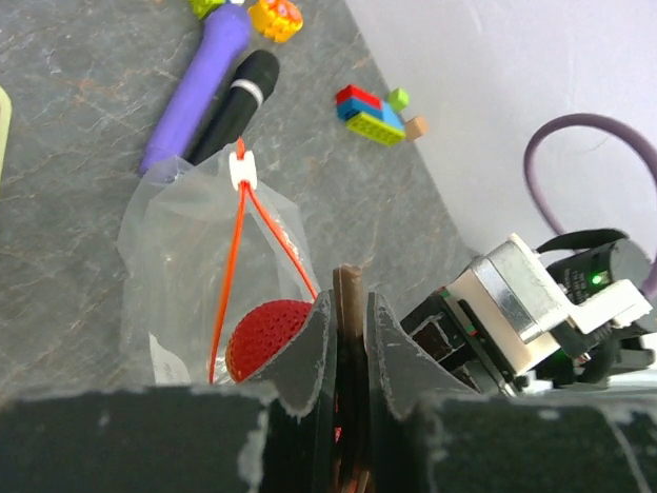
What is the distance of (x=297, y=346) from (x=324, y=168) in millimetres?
513

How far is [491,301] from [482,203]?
0.576m

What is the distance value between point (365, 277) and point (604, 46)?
0.446 m

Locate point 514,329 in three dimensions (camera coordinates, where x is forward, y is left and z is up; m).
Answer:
(0.218, -0.092, -0.041)

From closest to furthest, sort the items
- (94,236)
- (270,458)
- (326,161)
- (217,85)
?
(270,458) < (94,236) < (217,85) < (326,161)

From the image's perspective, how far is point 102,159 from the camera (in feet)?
1.337

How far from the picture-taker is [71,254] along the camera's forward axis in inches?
14.59

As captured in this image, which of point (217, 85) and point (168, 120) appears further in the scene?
point (217, 85)

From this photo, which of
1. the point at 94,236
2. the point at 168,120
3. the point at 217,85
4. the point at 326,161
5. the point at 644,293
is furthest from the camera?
the point at 326,161

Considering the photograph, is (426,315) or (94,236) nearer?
(426,315)

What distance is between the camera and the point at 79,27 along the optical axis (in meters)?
0.426

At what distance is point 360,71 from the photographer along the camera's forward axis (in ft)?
2.343

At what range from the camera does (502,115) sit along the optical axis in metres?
0.692

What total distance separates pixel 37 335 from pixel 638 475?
392 millimetres

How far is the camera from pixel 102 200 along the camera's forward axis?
39.8cm

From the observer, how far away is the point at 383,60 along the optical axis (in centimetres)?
77.6

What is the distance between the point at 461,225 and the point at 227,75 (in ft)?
1.565

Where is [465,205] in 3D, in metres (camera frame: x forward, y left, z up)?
(0.786, -0.243, 0.071)

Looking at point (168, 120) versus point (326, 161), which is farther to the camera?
point (326, 161)

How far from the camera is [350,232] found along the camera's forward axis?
59.7 cm

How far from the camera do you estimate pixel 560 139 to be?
656 mm

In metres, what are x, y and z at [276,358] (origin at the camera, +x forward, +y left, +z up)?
(0.092, 0.010, -0.022)

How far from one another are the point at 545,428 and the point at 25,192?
41.6cm
